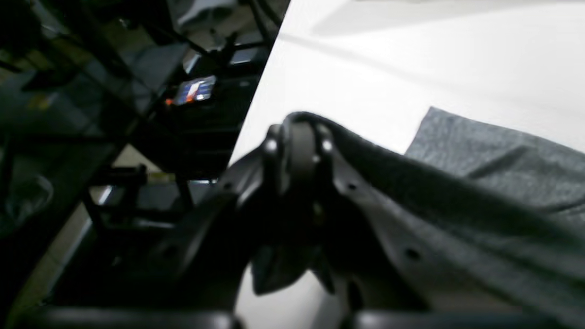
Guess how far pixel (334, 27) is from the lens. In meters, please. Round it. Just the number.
0.62
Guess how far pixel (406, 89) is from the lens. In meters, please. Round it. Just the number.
0.44
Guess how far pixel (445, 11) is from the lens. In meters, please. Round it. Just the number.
0.52
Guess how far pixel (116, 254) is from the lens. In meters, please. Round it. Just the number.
0.97
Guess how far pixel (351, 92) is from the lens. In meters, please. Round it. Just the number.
0.47
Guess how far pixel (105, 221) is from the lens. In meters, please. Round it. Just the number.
1.02
